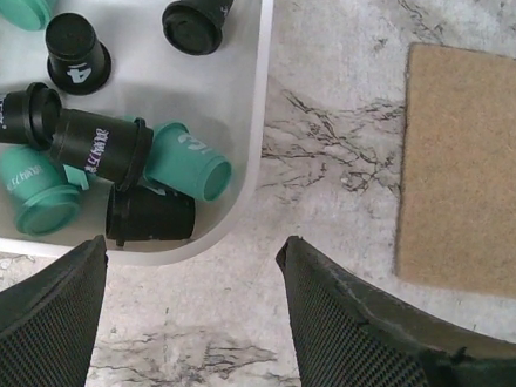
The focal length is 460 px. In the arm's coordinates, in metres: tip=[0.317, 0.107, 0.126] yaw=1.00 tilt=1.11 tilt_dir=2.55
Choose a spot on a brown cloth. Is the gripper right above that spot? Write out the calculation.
Brown cloth: at (482, 228)
Going straight down, the gripper lands at: (184, 265)
Gap right in the image ≈ 0.174 m
Gap up in the image ≈ 0.026 m
Image right, in the arm's axes = (cos(yaw), sin(yaw)) = (cos(1.00), sin(1.00)) = (0.540, 0.841)
Image up, in the arm's axes = (-sin(yaw), cos(yaw)) = (-0.841, 0.540)
Move = gap right × image right + gap up × image up = 0.174 × (0.540, 0.841) + 0.026 × (-0.841, 0.540) = (0.072, 0.160) m
Goal = tip + move = (0.317, 0.107) + (0.072, 0.160) = (0.389, 0.267) m
Length of the move = √(0.072² + 0.160²) = 0.175 m
Lined up (within 0.02 m)? 0.175 ≥ 0.02, so no
